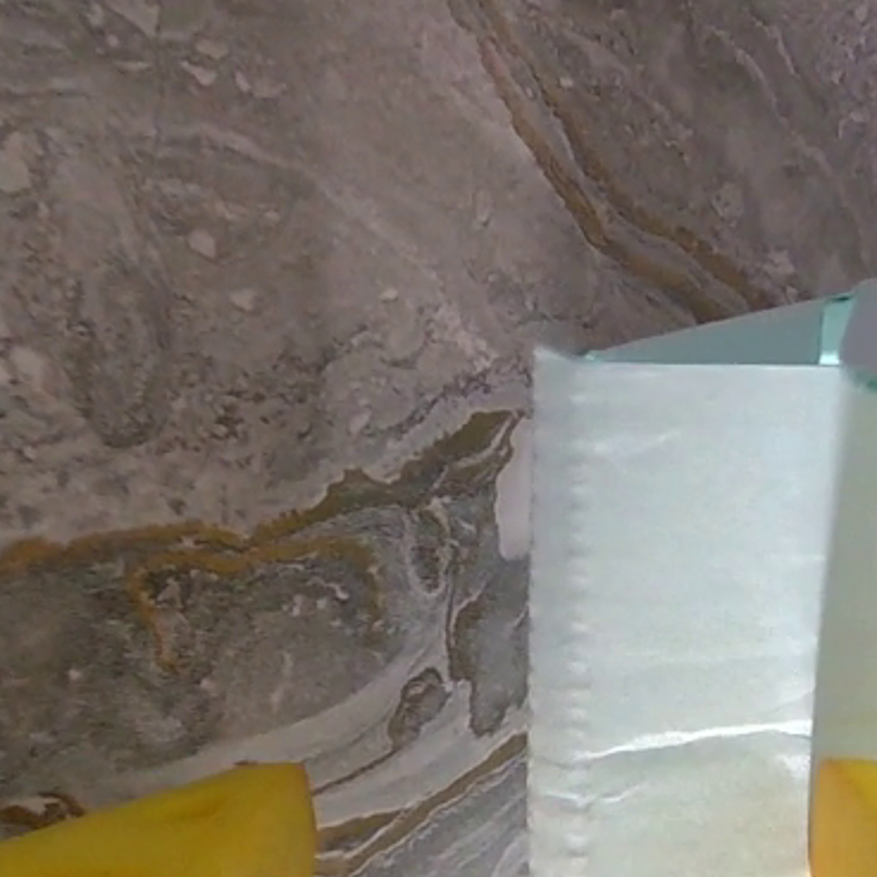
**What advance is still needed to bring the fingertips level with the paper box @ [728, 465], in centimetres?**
0.9 centimetres.

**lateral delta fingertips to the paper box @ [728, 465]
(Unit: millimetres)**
15 millimetres right.

